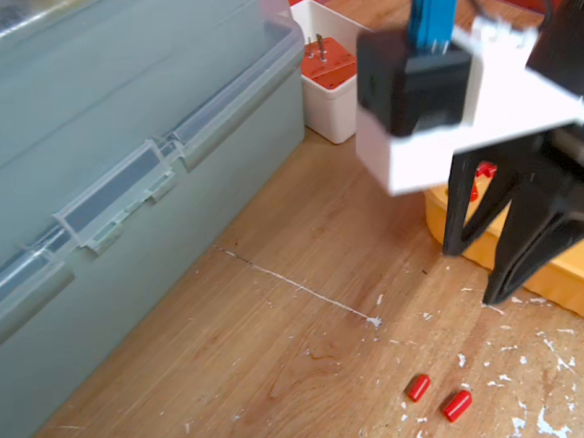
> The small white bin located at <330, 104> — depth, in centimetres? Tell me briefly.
Roughly 42.6 centimetres from the viewpoint.
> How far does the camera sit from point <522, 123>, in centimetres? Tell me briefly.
It's about 14.5 centimetres away.
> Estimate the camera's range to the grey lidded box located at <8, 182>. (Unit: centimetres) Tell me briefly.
Roughly 27.8 centimetres from the viewpoint.
